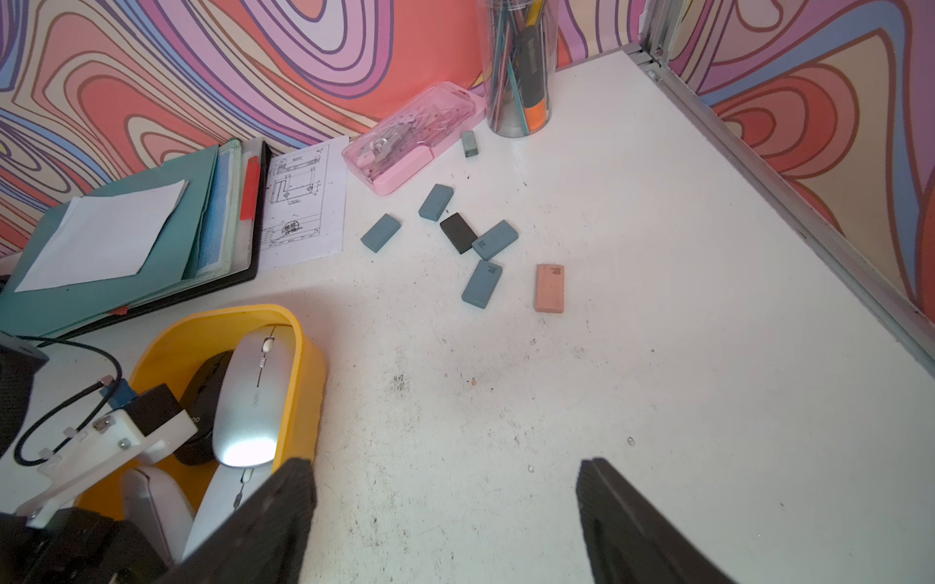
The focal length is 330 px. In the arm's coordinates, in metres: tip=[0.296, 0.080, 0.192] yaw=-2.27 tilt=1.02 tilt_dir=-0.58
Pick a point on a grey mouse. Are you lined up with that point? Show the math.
Grey mouse: at (254, 388)
Going straight down, the gripper lands at: (498, 496)
Gap right in the image ≈ -0.188 m
Gap up in the image ≈ 0.068 m
Image right, in the arm's axes = (cos(yaw), sin(yaw)) = (cos(-2.27), sin(-2.27)) = (-0.644, -0.765)
Image up, in the arm's axes = (-sin(yaw), cos(yaw)) = (0.765, -0.644)
Move = gap right × image right + gap up × image up = -0.188 × (-0.644, -0.765) + 0.068 × (0.765, -0.644) = (0.173, 0.100) m
Target = tip + move = (0.296, 0.080) + (0.173, 0.100) = (0.469, 0.180) m
Length of the move = √(0.173² + 0.100²) = 0.200 m
Lined up (within 0.02 m)? 0.200 ≥ 0.02, so no
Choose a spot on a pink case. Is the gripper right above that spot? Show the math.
Pink case: at (404, 142)
Going straight down, the gripper lands at: (498, 496)
Gap right in the image ≈ -0.104 m
Gap up in the image ≈ 0.394 m
Image right, in the arm's axes = (cos(yaw), sin(yaw)) = (cos(-2.27), sin(-2.27)) = (-0.644, -0.765)
Image up, in the arm's axes = (-sin(yaw), cos(yaw)) = (0.765, -0.644)
Move = gap right × image right + gap up × image up = -0.104 × (-0.644, -0.765) + 0.394 × (0.765, -0.644) = (0.368, -0.174) m
Target = tip + move = (0.296, 0.080) + (0.368, -0.174) = (0.664, -0.094) m
Length of the move = √(0.368² + (-0.174)²) = 0.407 m
Lined up (within 0.02 m)? 0.407 ≥ 0.02, so no
